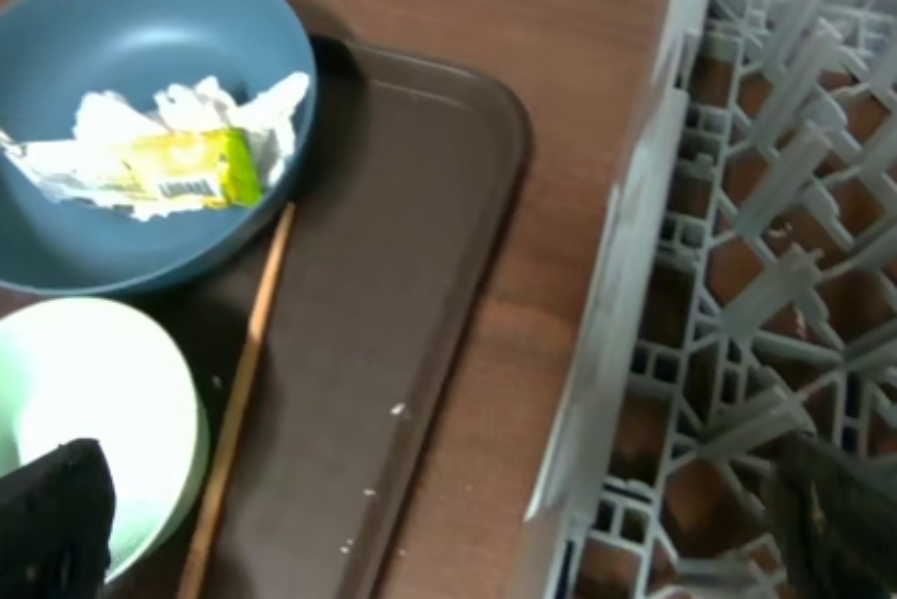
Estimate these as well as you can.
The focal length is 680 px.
Which side of the wooden stick at (215, 489) is its near side to the gripper, left or right, as the camera sees it?
(a) right (b) left
=> a
Splitting the image down the middle, would the left piece hold less or more of the wooden stick at (215, 489) than the right piece?
(a) more (b) less
=> a
